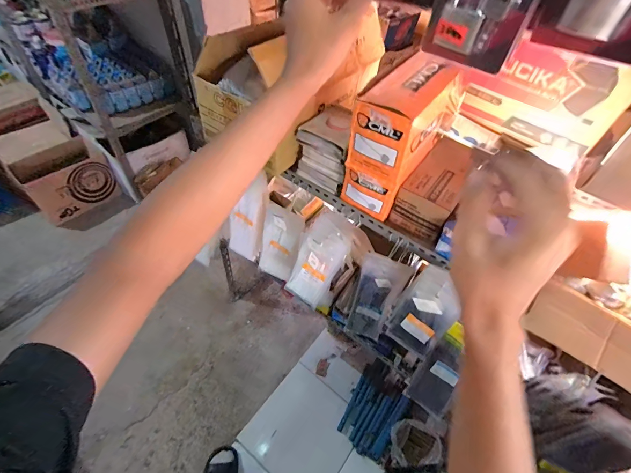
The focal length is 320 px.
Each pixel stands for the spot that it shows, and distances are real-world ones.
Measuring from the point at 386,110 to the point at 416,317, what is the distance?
407 millimetres

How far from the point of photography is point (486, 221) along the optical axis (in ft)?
0.78

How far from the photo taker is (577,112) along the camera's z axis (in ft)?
2.61

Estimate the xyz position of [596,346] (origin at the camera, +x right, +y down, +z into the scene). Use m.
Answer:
(0.471, 0.184, 0.538)

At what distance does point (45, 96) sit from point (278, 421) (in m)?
2.35

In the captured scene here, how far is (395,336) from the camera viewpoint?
2.328ft

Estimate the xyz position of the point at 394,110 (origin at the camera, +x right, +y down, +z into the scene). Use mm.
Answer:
(131, -209, 530)

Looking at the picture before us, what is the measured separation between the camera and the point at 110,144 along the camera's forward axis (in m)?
1.85

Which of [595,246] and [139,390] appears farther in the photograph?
[139,390]

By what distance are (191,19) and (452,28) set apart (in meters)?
1.66

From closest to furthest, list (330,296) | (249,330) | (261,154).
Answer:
(261,154)
(330,296)
(249,330)

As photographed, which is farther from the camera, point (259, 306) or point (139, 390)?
point (259, 306)

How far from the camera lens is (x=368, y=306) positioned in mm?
794

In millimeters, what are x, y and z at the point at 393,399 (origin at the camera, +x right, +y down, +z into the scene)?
(340, 709, 1397)

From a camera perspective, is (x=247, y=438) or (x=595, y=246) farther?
(x=247, y=438)

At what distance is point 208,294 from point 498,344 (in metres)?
1.64

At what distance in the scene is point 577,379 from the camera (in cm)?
53.2

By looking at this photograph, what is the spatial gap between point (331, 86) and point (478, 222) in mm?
647

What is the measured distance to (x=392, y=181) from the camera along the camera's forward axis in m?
0.61

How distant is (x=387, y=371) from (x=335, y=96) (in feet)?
3.95

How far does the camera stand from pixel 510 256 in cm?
23.4

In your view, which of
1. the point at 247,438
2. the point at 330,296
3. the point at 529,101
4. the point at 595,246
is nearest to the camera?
the point at 595,246

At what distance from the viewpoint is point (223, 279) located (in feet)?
5.74
